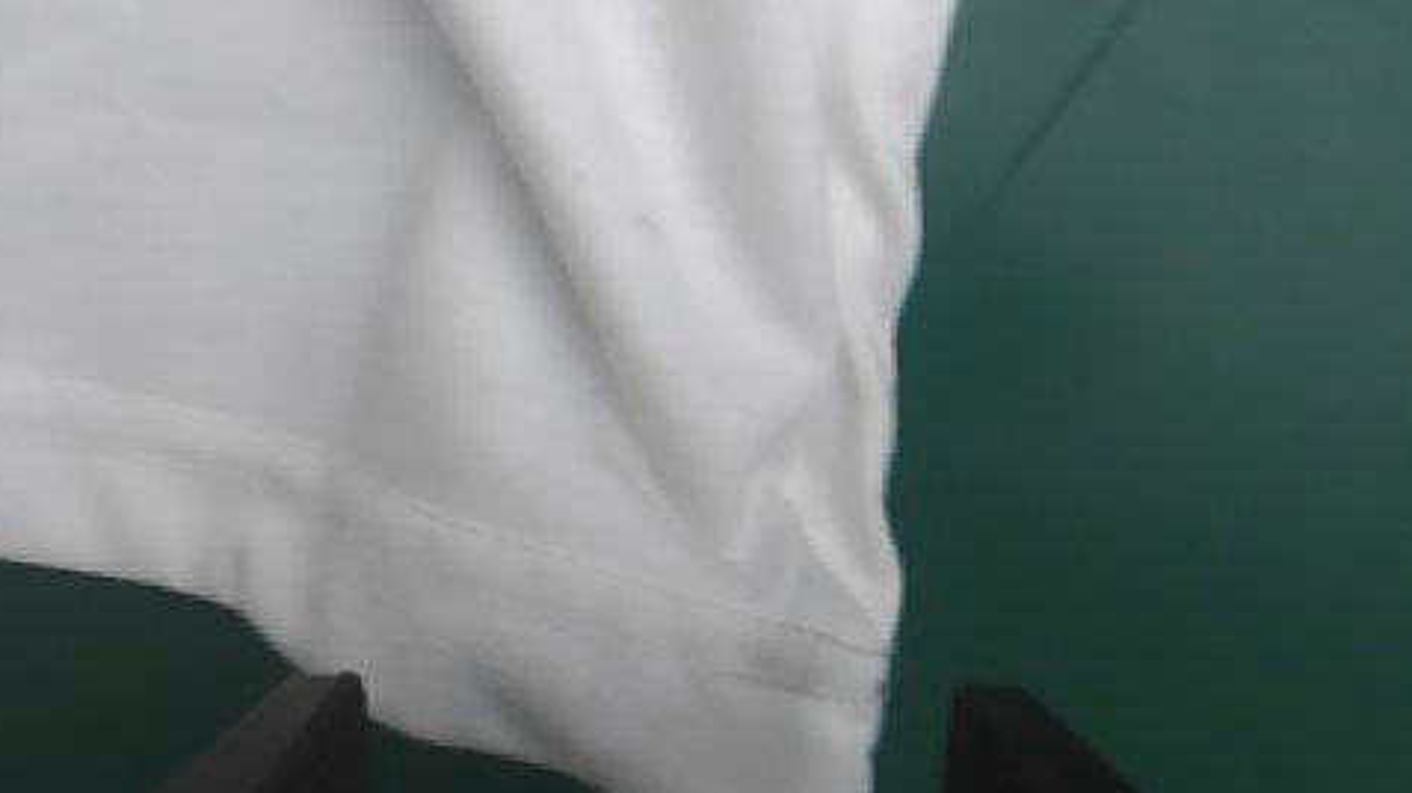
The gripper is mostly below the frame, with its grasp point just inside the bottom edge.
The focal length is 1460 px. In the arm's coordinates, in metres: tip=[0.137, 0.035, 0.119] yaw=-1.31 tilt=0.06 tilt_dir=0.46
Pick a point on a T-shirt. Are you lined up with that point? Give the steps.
T-shirt: pixel (330, 196)
Going straight down, the gripper lands at: (657, 606)
Offset right in the image ≈ -0.035 m
Offset up in the image ≈ 0.041 m
Image right, in the arm's axes = (cos(yaw), sin(yaw)) = (cos(-1.31), sin(-1.31)) = (0.258, -0.966)
Image up, in the arm's axes = (-sin(yaw), cos(yaw)) = (0.966, 0.258)
Move = offset right × image right + offset up × image up = -0.035 × (0.258, -0.966) + 0.041 × (0.966, 0.258) = (0.031, 0.044) m
Target = tip + move = (0.137, 0.035) + (0.031, 0.044) = (0.168, 0.079) m
Length of the move = √(0.031² + 0.044²) = 0.054 m
Lined up (within 0.02 m)? 0.054 ≥ 0.02, so no
